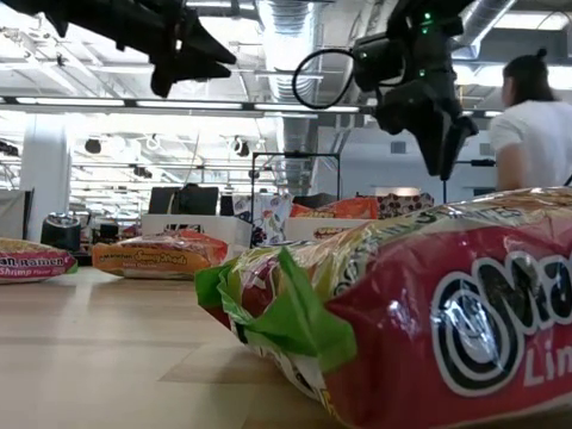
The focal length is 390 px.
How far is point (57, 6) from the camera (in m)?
0.45
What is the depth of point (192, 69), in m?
0.54
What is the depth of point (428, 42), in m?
0.51
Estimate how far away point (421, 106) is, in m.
0.48
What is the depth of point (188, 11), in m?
0.49
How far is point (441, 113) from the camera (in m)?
0.47
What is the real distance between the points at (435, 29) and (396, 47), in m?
0.06
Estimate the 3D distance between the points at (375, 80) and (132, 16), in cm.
33.0
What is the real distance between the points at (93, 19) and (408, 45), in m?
0.40
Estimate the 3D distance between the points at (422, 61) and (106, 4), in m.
0.40
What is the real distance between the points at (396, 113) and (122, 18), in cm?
35.4
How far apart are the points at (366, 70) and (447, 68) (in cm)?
11.1
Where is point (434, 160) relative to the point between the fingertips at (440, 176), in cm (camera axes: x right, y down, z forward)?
-1.4, -1.9, -2.0
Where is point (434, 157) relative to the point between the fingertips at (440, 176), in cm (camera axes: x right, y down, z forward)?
-1.5, -2.2, -2.0
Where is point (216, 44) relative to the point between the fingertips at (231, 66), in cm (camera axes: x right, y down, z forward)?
-1.5, -1.7, -2.9
